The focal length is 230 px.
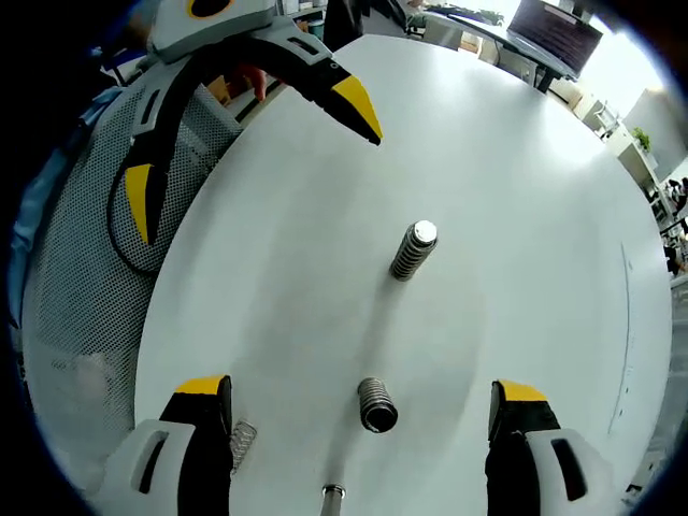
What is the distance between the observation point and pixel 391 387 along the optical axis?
0.438 feet

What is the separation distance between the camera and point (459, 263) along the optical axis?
0.514 ft

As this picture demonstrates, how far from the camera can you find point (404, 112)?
207 millimetres

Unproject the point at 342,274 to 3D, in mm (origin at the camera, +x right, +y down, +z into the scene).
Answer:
(-8, 1, 155)

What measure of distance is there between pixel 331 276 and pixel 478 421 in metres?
0.15

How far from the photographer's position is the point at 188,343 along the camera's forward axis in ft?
0.46

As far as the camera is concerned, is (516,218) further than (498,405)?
Yes

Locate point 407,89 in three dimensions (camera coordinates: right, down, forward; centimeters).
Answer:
(7.2, -24.7, 22.5)

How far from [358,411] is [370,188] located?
0.541ft

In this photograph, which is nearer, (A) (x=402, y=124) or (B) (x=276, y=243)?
(B) (x=276, y=243)

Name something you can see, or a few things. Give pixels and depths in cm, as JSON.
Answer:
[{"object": "loose spring", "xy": [243, 440], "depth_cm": 11.2}]

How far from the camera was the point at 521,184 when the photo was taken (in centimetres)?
18.1

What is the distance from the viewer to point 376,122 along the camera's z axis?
0.12 m

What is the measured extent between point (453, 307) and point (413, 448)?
0.10 metres

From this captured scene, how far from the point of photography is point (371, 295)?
0.495 ft

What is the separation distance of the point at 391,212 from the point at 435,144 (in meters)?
0.10

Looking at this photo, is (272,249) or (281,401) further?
(272,249)

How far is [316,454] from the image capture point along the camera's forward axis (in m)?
0.12
